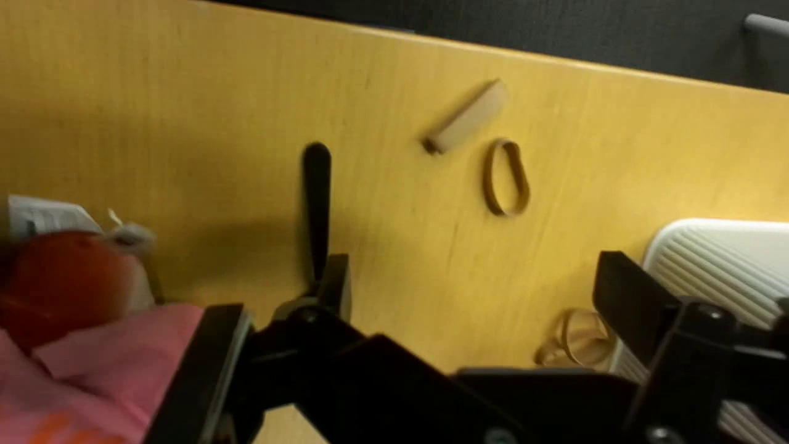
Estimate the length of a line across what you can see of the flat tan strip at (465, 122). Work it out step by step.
Actual size: about 6.0 cm
Edge pixels: (429, 152), (505, 89)
Apparent size = sqrt((505 - 429)^2 + (152 - 89)^2) = 99 px
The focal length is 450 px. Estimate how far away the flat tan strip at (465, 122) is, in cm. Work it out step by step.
Distance from the camera = focal length * actual size / apparent size = 450 * 6.0 / 99 = 27.3 cm
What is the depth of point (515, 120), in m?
0.29
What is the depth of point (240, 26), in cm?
25.0
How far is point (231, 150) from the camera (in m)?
0.27
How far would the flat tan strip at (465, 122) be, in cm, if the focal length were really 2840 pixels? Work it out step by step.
Distance from the camera = focal length * actual size / apparent size = 2840 * 6.0 / 99 = 172.1 cm
